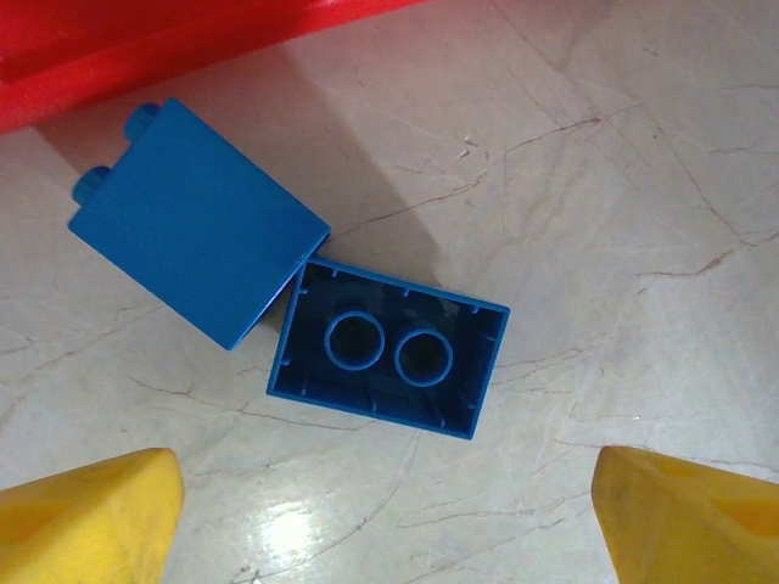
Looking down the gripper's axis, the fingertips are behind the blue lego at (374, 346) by 2.5 centimeters.
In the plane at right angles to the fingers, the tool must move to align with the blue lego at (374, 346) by 0.3 centimeters left and 1.4 centimeters up.
